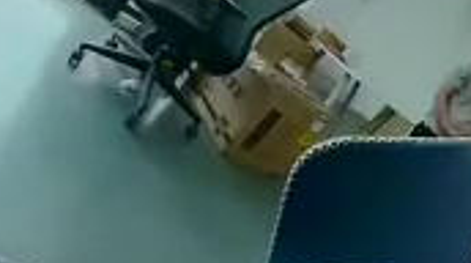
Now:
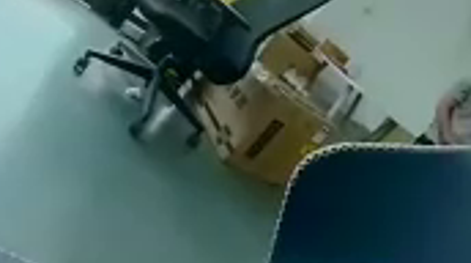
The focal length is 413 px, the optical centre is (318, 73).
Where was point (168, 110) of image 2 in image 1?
[164, 102]
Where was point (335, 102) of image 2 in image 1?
[333, 91]
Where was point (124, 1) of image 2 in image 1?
out of view
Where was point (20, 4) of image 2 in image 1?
out of view
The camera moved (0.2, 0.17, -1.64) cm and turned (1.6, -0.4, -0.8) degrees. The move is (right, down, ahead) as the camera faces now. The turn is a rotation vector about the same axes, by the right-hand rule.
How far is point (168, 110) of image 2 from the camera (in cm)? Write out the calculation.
Same point in image 1: (164, 102)
Lens distortion: too large to triangulate
Depth by eye ≈ 201.6 cm
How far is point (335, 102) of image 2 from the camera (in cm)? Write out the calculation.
Same point in image 1: (333, 91)
Lens distortion: small
Without the rotation = (333, 91) rotated by (-1.6, 0.4, 0.8) degrees = (336, 103)
Parallax in x = 336 - 335 = 1 px, too small to triangulate
Depth by eye ≈ 247.4 cm
